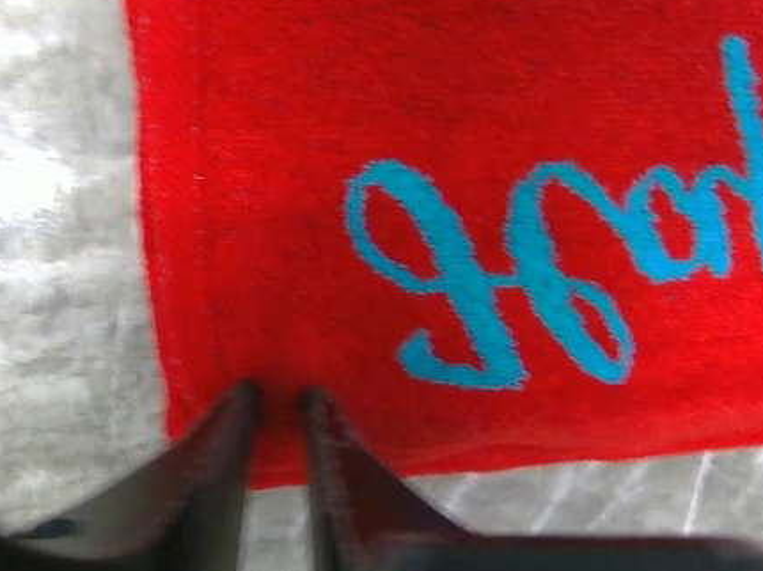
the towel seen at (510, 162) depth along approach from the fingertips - 0.03 m
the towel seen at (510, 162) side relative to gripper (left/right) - right
